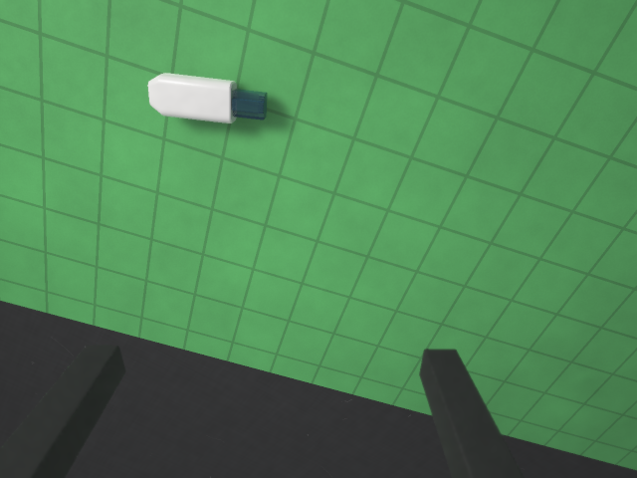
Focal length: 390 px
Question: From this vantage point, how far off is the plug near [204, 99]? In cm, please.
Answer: That's 17.6cm.

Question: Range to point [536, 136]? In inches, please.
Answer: Around 7.4in.

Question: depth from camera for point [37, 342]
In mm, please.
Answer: Roughly 271mm.

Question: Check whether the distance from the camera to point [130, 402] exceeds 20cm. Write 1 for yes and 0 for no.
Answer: 1

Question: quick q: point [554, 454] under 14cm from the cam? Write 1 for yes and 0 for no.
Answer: 0

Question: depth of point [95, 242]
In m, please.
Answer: It's about 0.230m away.

